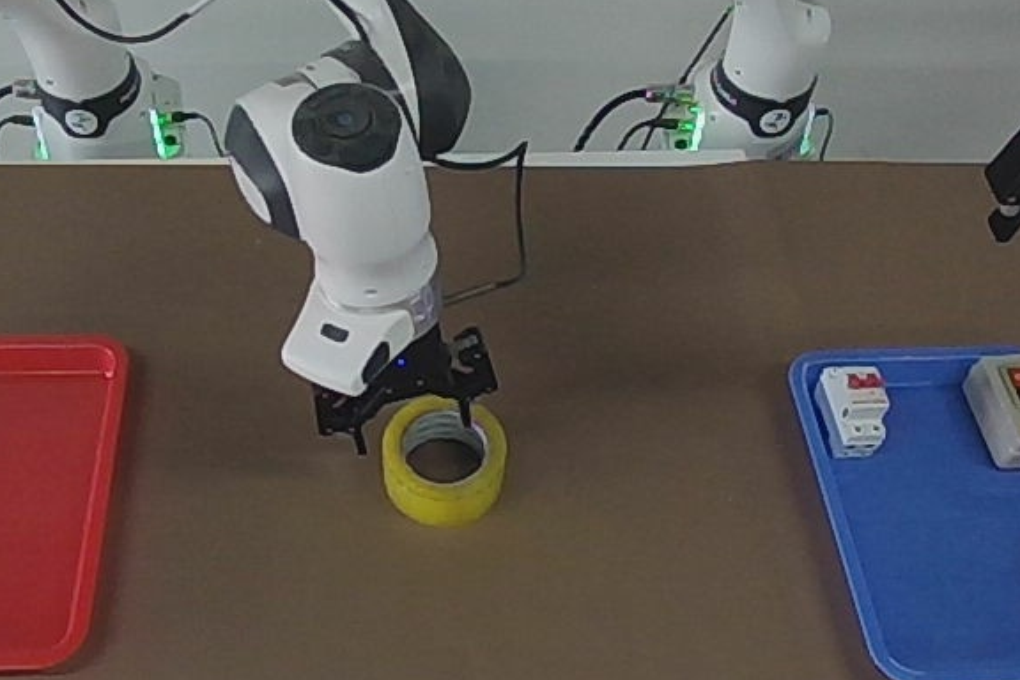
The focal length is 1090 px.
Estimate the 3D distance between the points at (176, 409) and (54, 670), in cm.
26.8
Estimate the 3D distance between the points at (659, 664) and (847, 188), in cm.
62.2
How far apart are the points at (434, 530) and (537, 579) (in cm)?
10.1
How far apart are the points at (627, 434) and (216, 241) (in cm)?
48.4
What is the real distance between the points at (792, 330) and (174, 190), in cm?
68.4
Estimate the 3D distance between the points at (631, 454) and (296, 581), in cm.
33.4
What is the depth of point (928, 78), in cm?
197.5
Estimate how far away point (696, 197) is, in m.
1.224
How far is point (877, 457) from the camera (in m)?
1.016
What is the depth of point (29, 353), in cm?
105.5
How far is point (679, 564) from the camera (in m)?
0.962
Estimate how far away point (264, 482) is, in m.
1.000
